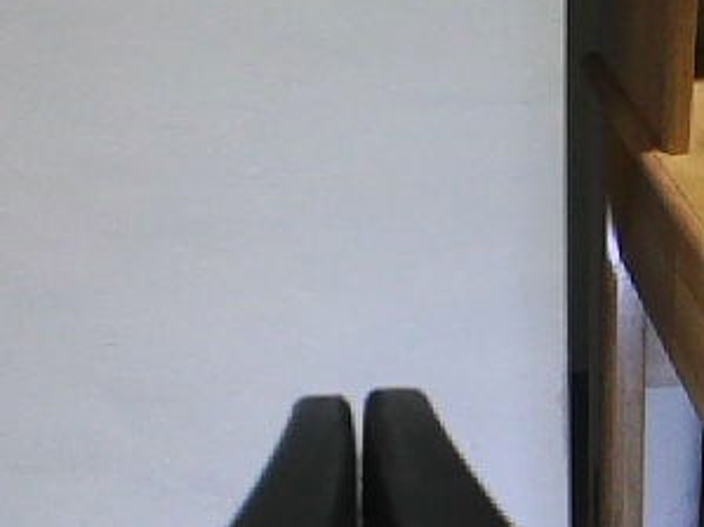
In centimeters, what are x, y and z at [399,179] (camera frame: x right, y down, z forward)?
(3.2, -5.6, 77.5)

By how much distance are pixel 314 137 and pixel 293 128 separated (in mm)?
15

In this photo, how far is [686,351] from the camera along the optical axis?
71.4 centimetres

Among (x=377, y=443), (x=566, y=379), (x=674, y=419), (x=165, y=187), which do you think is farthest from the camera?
(x=674, y=419)

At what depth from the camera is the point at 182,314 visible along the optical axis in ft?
2.68

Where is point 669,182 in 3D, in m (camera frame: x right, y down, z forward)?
(0.199, -0.051, 0.732)

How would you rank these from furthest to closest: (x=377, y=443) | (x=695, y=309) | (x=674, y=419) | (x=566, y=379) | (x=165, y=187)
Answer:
(x=674, y=419)
(x=566, y=379)
(x=165, y=187)
(x=695, y=309)
(x=377, y=443)

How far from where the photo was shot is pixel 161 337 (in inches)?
32.49

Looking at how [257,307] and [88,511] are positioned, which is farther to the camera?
[88,511]

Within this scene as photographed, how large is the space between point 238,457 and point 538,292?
25.1 cm

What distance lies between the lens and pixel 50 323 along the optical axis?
32.23 inches

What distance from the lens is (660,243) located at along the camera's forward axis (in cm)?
75.0

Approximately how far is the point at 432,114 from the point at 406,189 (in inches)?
2.20

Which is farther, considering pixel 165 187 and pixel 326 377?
pixel 326 377

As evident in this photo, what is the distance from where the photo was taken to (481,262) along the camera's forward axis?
0.80 metres

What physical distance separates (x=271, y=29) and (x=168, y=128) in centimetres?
9.6

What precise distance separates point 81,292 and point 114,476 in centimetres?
15.2

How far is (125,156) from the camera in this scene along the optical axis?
2.510 ft

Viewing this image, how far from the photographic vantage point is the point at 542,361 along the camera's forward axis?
836 mm

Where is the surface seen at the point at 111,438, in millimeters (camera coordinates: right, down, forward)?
(-174, 127, 861)

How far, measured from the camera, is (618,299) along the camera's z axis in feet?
2.98

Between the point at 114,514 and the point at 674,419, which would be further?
the point at 674,419

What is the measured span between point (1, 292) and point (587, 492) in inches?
21.12
